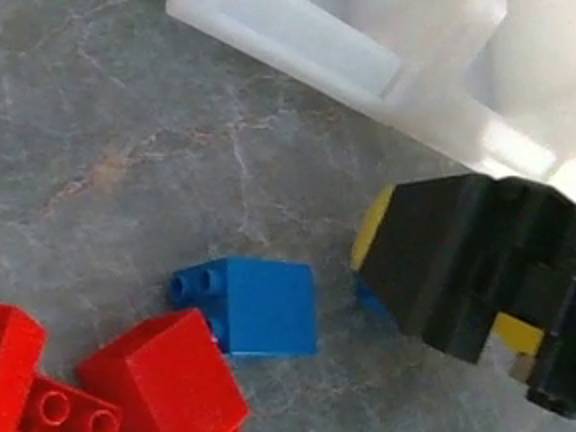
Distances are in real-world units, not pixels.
[request] Can you measure the spot at (x=541, y=383) to the spot at (x=17, y=257)?
[reply] 167 mm.
[request] Give me the range from the camera to the spot at (x=229, y=49).
[reply] 328 mm.
[request] What depth does the camera see the spot at (x=131, y=199) at?
[reply] 280 mm.
[request] how far is it the spot at (x=489, y=413) to the spot at (x=229, y=49)
[reply] 214 mm.
[request] the spot at (x=17, y=257) or the spot at (x=287, y=249) nearer to camera
[reply] The spot at (x=17, y=257).
